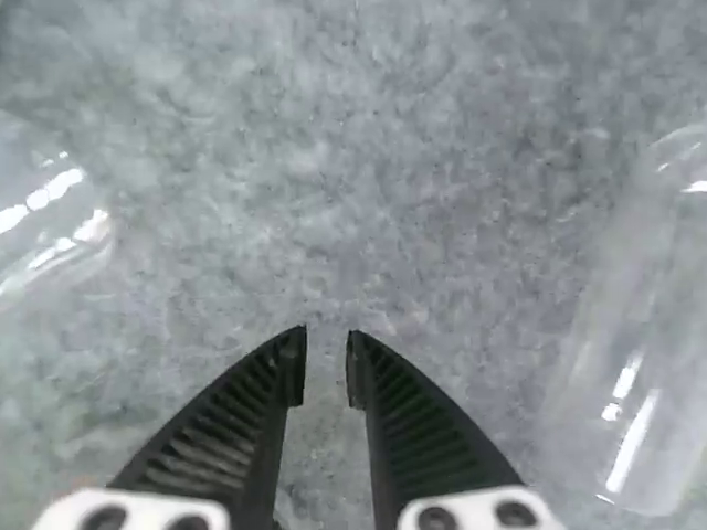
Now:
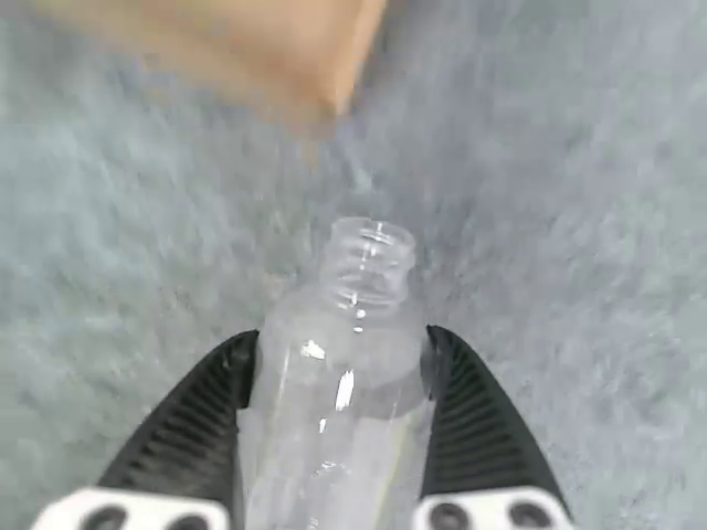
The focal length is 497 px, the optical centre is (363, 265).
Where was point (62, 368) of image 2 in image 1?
[257, 228]
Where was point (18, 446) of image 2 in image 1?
[221, 333]
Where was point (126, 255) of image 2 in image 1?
[313, 57]
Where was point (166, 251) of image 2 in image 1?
[364, 43]
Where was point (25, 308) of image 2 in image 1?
[201, 152]
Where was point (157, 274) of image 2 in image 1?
[356, 81]
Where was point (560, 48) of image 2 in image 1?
out of view
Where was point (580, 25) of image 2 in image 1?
out of view
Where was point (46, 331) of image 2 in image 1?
[231, 181]
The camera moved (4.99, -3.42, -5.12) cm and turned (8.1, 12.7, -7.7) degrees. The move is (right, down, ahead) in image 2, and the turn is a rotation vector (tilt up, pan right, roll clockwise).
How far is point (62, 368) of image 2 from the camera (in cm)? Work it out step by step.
Same point in image 1: (257, 228)
Lens distortion: small
Corrected for the turn = (257, 228) rotated by (-8.1, -12.7, 7.7) degrees = (136, 276)
Disparity in y = 276 - 368 = -92 px
Pixels from centre = 276 - 265 = 11 px
Depth = (focal length * move down - pixels from centre * move ahead) / disparity = (497 * (-3.42) - 11 * (-5.12)) / (-92) = (-1699.74 - (-56.32)) / (-92) = -1643.42 / (-92) = 17.9 cm
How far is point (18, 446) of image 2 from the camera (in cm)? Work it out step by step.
Same point in image 1: (221, 333)
Lens distortion: small
Corrected for the turn = (221, 333) rotated by (-8.1, -12.7, 7.7) degrees = (71, 387)
Disparity in y = 387 - 446 = -59 px
Pixels from centre = 387 - 265 = 122 px
Depth = (focal length * move down - pixels from centre * move ahead) / disparity = (497 * (-3.42) - 122 * (-5.12)) / (-59) = (-1699.74 - (-624.64)) / (-59) = -1075.1 / (-59) = 18.2 cm
